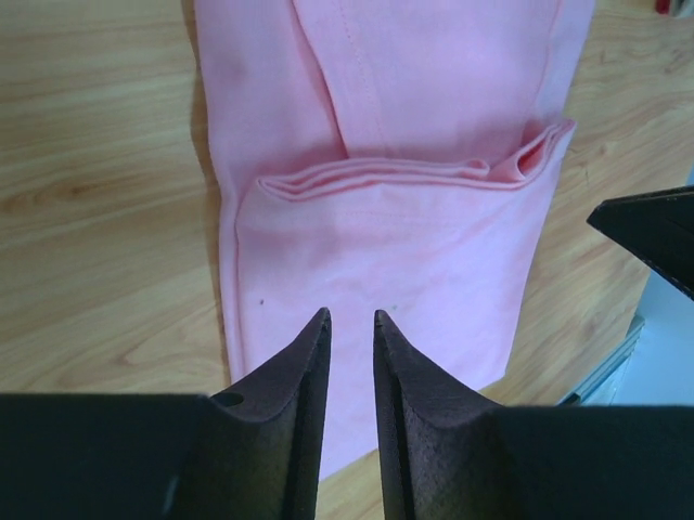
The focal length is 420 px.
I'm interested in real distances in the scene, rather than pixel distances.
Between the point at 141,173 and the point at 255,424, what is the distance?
12.2 centimetres

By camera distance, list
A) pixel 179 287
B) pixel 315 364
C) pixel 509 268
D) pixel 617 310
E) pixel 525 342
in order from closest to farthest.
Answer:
1. pixel 315 364
2. pixel 179 287
3. pixel 509 268
4. pixel 525 342
5. pixel 617 310

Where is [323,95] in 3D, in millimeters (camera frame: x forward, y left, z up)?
(163, 12, 65)

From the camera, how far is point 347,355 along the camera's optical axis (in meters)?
0.232

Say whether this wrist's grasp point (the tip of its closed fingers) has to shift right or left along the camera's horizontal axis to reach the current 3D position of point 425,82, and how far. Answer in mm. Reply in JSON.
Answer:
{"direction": "right", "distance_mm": 33}

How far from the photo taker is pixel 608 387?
72.0 centimetres

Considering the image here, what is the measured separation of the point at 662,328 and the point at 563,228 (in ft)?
1.616

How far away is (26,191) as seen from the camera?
0.121 meters

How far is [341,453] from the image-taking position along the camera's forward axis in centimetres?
26.7

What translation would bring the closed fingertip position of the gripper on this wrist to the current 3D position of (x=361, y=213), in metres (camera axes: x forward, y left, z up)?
(0.035, -0.004, 0.042)

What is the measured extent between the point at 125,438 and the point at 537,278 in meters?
0.379

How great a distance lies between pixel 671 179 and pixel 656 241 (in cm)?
34.7

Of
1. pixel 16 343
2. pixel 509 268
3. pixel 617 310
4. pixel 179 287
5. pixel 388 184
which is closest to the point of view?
pixel 16 343

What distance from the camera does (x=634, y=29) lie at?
296 mm

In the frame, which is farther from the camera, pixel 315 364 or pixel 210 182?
pixel 210 182

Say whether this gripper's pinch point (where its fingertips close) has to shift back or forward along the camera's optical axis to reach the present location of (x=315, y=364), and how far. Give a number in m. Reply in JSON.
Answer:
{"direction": "back", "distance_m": 0.052}

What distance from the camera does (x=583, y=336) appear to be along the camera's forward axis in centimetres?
52.5

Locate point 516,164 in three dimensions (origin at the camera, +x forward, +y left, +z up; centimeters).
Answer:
(23.1, -8.9, 5.4)

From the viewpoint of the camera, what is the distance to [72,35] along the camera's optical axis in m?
0.113

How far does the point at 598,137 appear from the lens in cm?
32.9

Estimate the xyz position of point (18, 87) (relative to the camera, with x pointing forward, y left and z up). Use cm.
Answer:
(11.1, 8.9, 4.7)

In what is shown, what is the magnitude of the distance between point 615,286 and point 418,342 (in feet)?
1.251

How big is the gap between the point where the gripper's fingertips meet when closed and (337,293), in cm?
5.7

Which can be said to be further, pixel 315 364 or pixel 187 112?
pixel 187 112

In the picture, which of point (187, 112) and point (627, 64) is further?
point (627, 64)

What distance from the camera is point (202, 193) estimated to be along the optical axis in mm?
154

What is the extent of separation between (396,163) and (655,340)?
0.739 meters
